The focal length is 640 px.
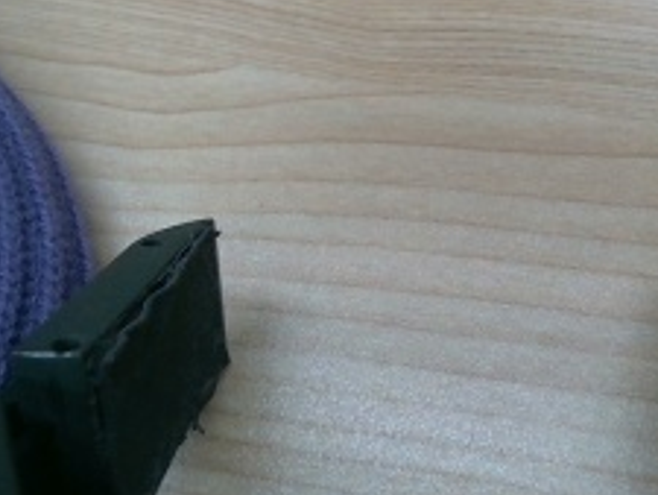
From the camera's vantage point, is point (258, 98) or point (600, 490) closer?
point (600, 490)

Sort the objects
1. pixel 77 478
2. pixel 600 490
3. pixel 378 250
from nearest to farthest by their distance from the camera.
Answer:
pixel 77 478 → pixel 600 490 → pixel 378 250

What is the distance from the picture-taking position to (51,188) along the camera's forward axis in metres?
0.118

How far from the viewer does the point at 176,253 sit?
0.081m

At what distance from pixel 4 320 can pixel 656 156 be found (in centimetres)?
11.4

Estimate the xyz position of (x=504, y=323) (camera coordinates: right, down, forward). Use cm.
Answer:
(2.9, 1.2, 10.2)

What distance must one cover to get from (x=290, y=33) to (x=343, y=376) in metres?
0.075

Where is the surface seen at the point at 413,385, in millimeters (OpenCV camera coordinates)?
(14, 21, 100)

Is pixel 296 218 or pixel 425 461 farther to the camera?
pixel 296 218

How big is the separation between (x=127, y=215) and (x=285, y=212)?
29mm

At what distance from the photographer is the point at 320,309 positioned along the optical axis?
107mm

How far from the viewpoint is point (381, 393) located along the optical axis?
100 mm

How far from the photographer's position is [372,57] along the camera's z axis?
0.131 m

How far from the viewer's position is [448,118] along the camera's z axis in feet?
0.399

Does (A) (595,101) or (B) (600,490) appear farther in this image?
(A) (595,101)

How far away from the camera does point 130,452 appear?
0.069 m

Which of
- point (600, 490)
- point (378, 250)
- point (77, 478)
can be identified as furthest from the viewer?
point (378, 250)

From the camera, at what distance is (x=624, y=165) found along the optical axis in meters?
0.112

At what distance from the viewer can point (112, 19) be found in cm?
14.3

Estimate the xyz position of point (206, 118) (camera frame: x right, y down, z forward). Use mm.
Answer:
(-24, -25, 128)

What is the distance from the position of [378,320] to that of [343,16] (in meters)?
0.070

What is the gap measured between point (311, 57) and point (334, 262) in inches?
1.88
